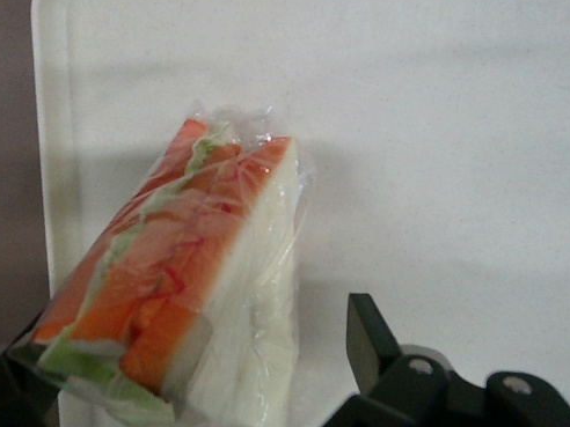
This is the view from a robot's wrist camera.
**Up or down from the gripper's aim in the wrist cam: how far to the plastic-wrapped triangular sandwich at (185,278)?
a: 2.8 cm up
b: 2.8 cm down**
a: 2.8 cm up

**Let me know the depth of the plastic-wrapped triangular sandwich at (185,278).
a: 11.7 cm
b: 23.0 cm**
a: 11.7 cm

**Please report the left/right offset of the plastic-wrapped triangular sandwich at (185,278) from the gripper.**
0.5 cm left.

